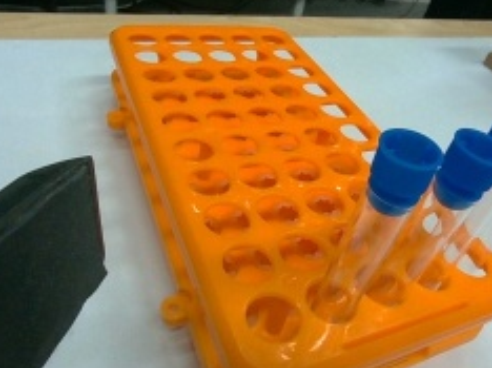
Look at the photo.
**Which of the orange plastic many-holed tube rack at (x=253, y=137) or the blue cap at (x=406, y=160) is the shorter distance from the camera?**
Closer: the blue cap

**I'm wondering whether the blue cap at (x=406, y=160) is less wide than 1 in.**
Yes.

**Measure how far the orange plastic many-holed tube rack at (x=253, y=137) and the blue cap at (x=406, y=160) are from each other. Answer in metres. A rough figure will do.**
approx 0.12 m

